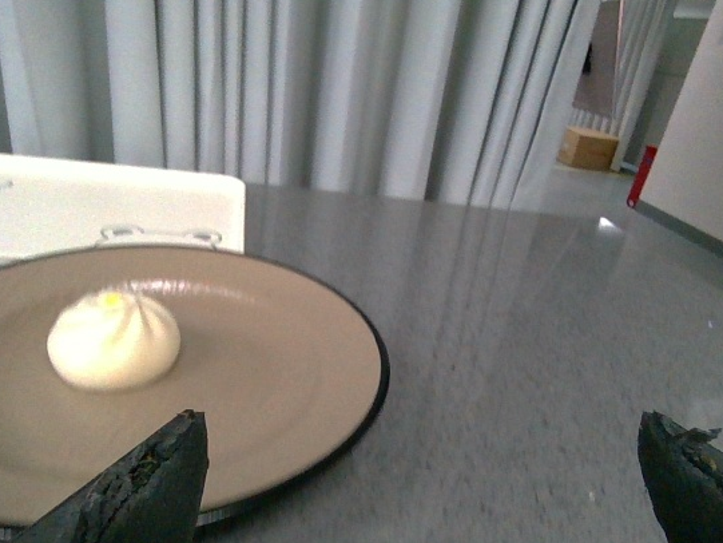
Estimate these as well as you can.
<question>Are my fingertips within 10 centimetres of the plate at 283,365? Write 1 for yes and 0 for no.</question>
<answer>0</answer>
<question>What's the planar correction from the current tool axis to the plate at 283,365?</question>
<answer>5.4 centimetres to the left; 9.8 centimetres down</answer>
